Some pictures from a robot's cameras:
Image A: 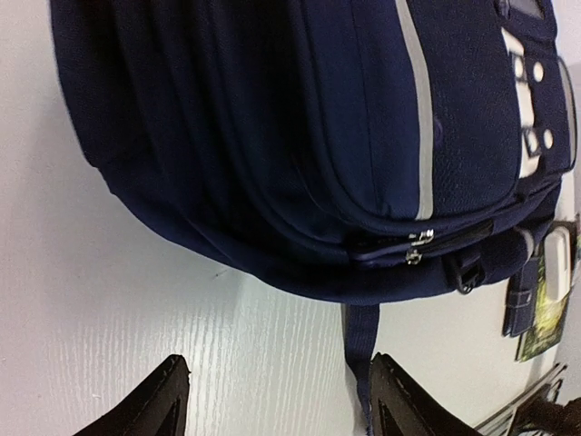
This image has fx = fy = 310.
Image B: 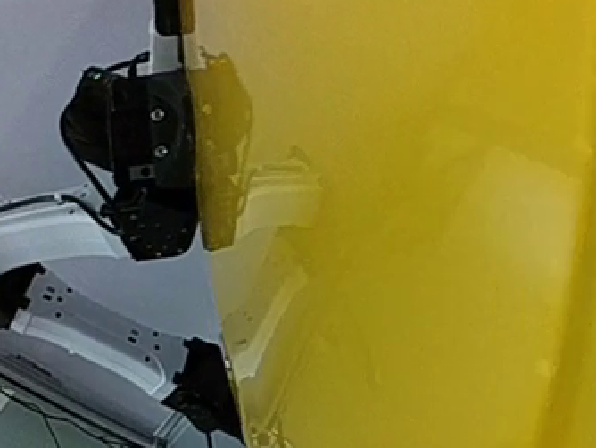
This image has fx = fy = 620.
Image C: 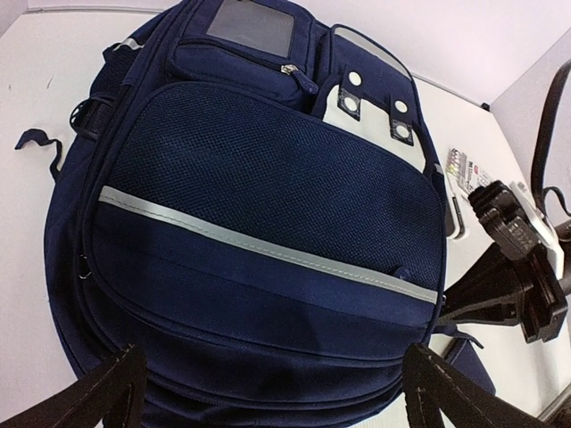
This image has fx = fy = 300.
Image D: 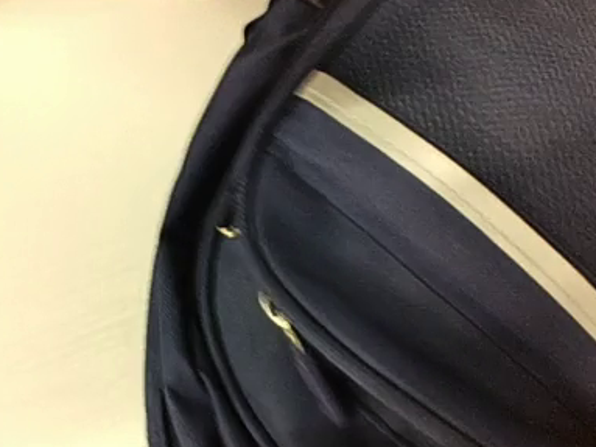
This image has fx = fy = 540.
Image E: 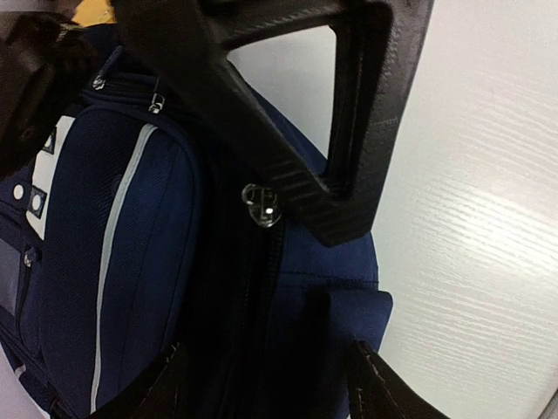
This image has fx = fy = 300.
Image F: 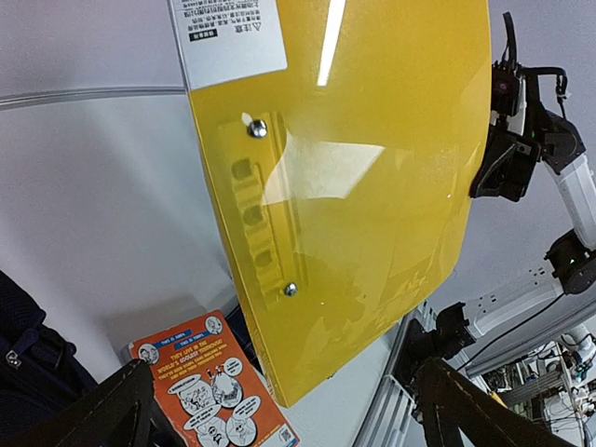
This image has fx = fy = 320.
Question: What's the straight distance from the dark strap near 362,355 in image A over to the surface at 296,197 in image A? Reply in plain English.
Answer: The straight-line distance between the dark strap near 362,355 in image A and the surface at 296,197 in image A is 148 millimeters.

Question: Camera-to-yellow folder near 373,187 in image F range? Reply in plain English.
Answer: From the look of it, the yellow folder near 373,187 in image F is 171 millimeters from the camera.

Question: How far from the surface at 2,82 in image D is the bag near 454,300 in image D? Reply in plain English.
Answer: The estimated distance from the surface at 2,82 in image D to the bag near 454,300 in image D is 325 millimeters.

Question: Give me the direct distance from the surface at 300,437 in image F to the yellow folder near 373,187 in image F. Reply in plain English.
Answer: The distance of the surface at 300,437 in image F from the yellow folder near 373,187 in image F is about 354 millimeters.

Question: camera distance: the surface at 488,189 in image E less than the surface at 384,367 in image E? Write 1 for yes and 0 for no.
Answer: 0

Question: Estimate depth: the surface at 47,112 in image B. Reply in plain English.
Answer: The camera depth at the surface at 47,112 in image B is 737 millimeters.

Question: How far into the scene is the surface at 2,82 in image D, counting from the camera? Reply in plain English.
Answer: The distance from the camera to the surface at 2,82 in image D is 318 millimeters.

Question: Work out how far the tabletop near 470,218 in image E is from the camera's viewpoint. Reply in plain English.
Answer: The camera sees the tabletop near 470,218 in image E at a depth of 133 millimeters.

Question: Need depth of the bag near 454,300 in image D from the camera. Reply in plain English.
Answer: The distance between the camera and the bag near 454,300 in image D comes out to 127 millimeters.

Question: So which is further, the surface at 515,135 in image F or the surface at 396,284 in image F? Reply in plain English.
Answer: Between the surface at 396,284 in image F and the surface at 515,135 in image F, the one that lies farther from the camera is the surface at 515,135 in image F.

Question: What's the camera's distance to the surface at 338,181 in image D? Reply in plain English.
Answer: The photo places the surface at 338,181 in image D at a depth of 134 millimeters.

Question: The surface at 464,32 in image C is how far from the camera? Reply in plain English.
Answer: The surface at 464,32 in image C appears at a camera distance of 500 millimeters.

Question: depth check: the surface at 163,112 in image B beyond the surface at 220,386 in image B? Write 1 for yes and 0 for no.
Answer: 0

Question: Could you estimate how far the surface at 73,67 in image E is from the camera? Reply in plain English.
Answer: From where the picture was taken, the surface at 73,67 in image E is about 74 millimeters away.

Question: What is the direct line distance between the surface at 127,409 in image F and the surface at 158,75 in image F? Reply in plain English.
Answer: The distance of the surface at 127,409 in image F from the surface at 158,75 in image F is about 672 millimeters.

